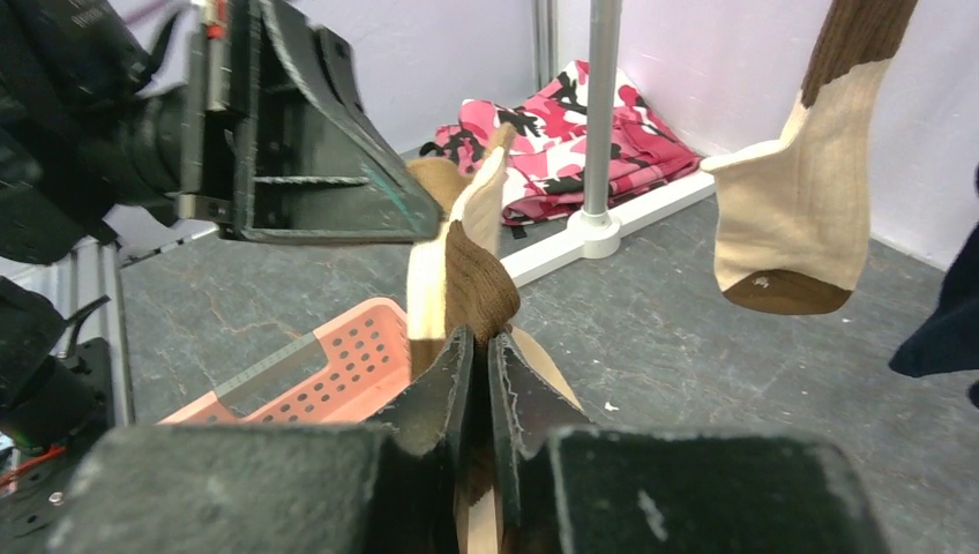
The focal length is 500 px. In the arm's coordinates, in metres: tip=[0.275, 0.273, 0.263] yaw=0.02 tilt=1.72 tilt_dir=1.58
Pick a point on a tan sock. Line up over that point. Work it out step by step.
Tan sock: at (793, 196)
Spot straight below the gripper: (481, 334)
Gap right in the image ≈ 0.147 m
Gap up in the image ≈ 0.104 m
Image right, in the arm's axes = (cos(yaw), sin(yaw)) = (cos(0.02), sin(0.02)) = (1.000, 0.020)
Image up, in the arm's axes = (-sin(yaw), cos(yaw)) = (-0.020, 1.000)
Move = gap right * image right + gap up * image up = 0.147 * (1.000, 0.020) + 0.104 * (-0.020, 1.000) = (0.145, 0.107) m
Goal = tip + move = (0.275, 0.273) + (0.145, 0.107) = (0.420, 0.380) m
Length of the move = sqrt(0.145^2 + 0.107^2) = 0.180 m
Lined up before the move (within 0.02 m)? 0.180 >= 0.02, so no
